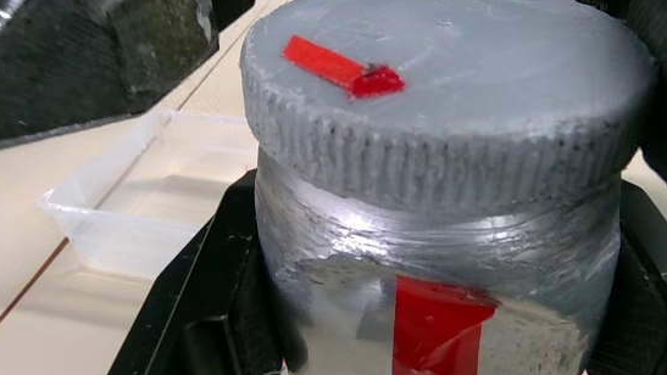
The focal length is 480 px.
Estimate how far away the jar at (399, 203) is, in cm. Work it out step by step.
Actual size: about 4.6 cm
Endpoints: (257, 203), (617, 203)
Apparent size = 617 - 257 = 360 px
Depth = focal length * actual size / apparent size = 480 * 4.6 / 360 = 6.1 cm
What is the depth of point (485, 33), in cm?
6.1
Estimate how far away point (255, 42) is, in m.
0.06
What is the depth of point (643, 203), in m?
0.07
